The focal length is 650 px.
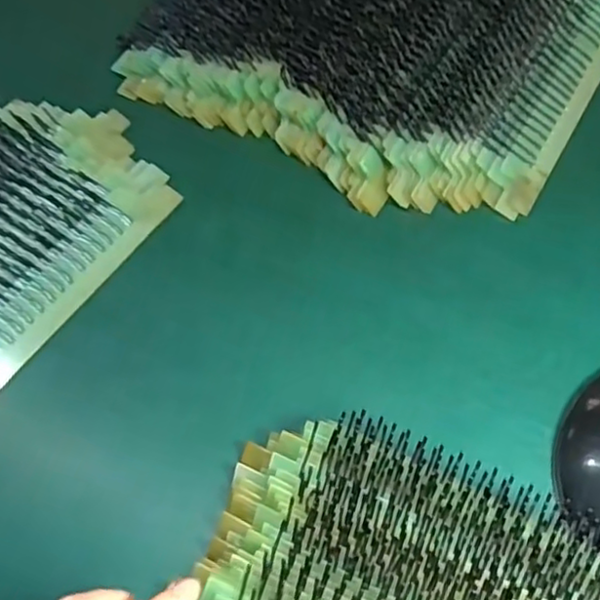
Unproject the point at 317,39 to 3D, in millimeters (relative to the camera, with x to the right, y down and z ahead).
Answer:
(14, -175, 469)

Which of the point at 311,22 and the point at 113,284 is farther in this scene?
the point at 311,22

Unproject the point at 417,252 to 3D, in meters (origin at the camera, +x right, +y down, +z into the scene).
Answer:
(0.073, -0.029, 0.405)

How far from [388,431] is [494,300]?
0.380 ft

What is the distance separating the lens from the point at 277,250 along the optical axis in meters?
0.420

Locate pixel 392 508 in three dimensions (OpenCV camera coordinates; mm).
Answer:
(42, 94, 283)

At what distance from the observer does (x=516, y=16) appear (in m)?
0.471

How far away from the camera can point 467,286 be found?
0.383 metres

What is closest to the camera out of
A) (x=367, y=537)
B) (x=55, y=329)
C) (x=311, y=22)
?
(x=367, y=537)

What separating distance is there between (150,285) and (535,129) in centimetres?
26.5

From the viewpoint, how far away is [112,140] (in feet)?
1.583

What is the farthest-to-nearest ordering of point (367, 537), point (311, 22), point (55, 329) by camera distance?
point (311, 22), point (55, 329), point (367, 537)

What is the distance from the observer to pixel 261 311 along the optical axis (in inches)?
15.79

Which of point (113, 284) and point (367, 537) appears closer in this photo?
point (367, 537)

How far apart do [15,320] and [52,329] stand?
0.066 feet

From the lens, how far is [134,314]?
0.411 meters

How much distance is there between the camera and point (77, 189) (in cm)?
44.5

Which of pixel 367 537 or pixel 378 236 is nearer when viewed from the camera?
pixel 367 537

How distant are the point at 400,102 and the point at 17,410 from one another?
0.297 meters

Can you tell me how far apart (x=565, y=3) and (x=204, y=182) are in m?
0.286

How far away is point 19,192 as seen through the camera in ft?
1.471

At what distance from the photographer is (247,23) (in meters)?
0.488

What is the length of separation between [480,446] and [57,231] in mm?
291
